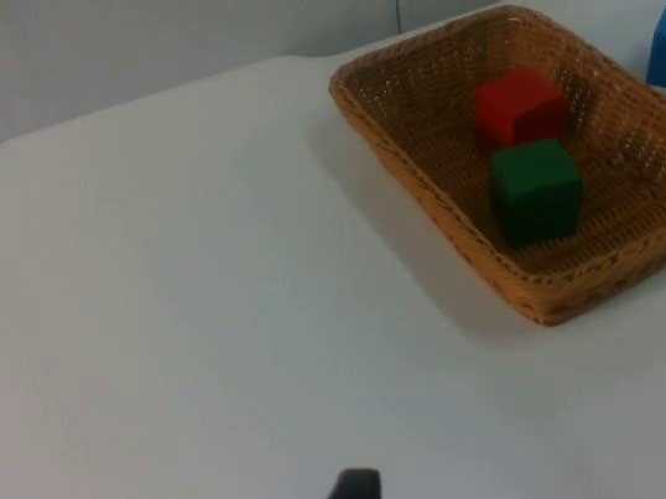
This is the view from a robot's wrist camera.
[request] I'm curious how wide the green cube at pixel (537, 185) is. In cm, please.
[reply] roughly 6.6 centimetres
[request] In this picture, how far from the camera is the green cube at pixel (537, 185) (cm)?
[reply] Around 49.8 centimetres.
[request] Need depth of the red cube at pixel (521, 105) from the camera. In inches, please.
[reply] About 21.9 inches.
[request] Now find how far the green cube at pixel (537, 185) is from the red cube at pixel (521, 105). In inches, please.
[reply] They're about 3.6 inches apart.
